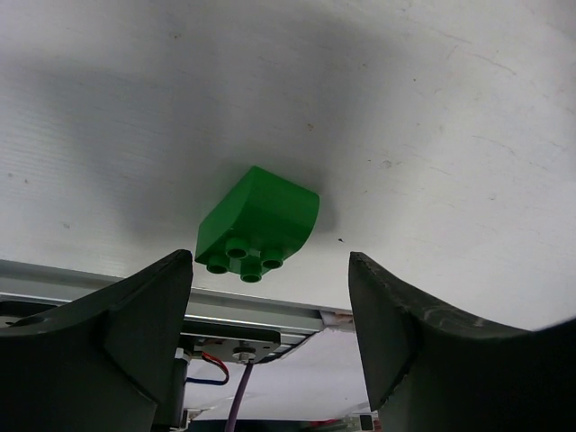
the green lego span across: 3 centimeters.
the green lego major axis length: 5 centimeters.
